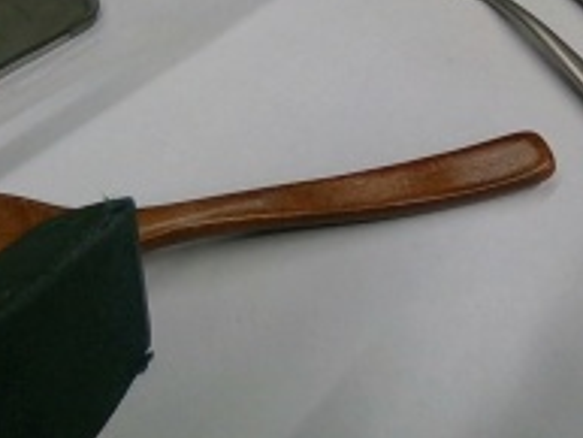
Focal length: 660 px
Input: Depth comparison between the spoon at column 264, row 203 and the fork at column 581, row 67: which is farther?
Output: The fork is deeper.
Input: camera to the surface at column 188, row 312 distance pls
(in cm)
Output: I'd say 15.4cm.
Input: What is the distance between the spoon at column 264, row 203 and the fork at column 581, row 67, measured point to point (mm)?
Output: They're about 108mm apart.
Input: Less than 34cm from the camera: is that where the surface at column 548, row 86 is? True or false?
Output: True
